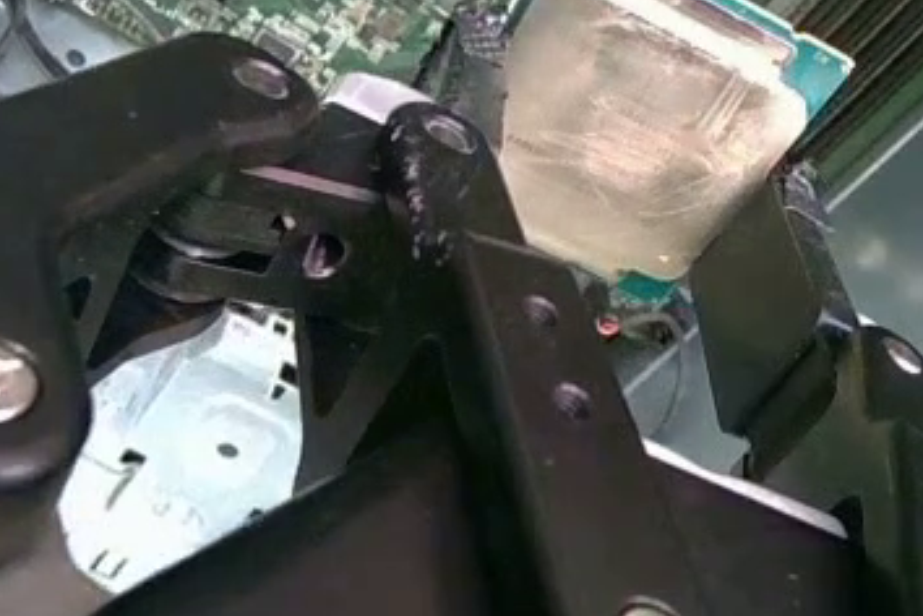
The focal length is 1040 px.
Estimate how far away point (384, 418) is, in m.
0.095
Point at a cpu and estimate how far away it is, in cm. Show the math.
Position in the image: (647, 123)
Edge pixels: (505, 48), (758, 184)
Span in the image = sqrt((758 - 505)^2 + (184 - 48)^2) = 287 px
Physical span ≈ 4.2 cm
Distance = focal length * physical span / span in the image = 1040 * 4.2 / 287 = 15.2 cm
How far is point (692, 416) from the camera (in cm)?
32.7
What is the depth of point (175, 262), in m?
0.099
